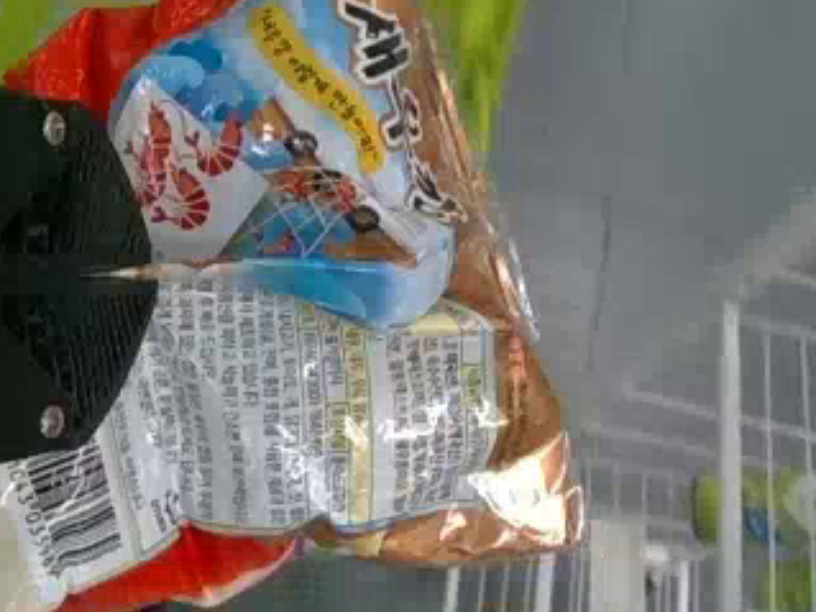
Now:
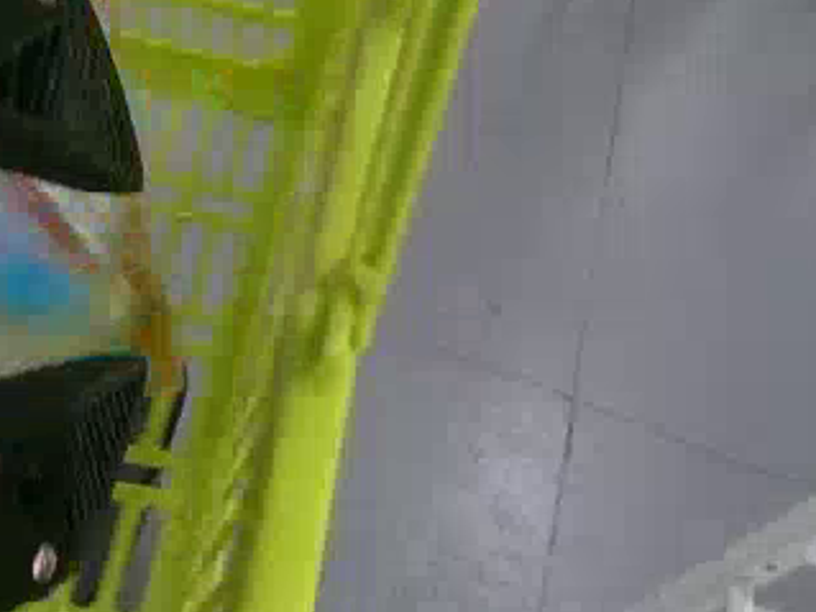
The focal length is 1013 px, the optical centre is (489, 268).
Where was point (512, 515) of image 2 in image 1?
[558, 308]
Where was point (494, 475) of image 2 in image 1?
[540, 273]
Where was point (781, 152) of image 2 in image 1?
out of view
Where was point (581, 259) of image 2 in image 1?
[610, 74]
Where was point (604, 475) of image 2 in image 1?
[640, 269]
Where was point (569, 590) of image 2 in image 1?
[611, 369]
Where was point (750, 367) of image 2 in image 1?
[774, 166]
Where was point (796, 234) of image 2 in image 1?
out of view
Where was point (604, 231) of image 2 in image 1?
[631, 46]
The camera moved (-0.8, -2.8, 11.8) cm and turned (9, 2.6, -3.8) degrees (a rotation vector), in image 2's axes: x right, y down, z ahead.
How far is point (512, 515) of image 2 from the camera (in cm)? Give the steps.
Same point in image 1: (558, 308)
Lens distortion: small
Without the rotation = (558, 308) rotated by (-9, -2.6, 3.8) degrees = (505, 472)
Shift in y = 472 - 515 = -43 px
Pixels from centre = 472 - 268 = 204 px
Depth = (focal length * move down - pixels from centre * move ahead) / shift = (1013 * (-2.8) - 204 * 11.8) / (-43) = (-2836.4 - 2407.2) / (-43) = -5243.6 / (-43) = 121.9 cm
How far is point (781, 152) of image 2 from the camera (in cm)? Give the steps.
Same point in image 1: out of view, so can't triangulate
Depth by eye: about 179.6 cm
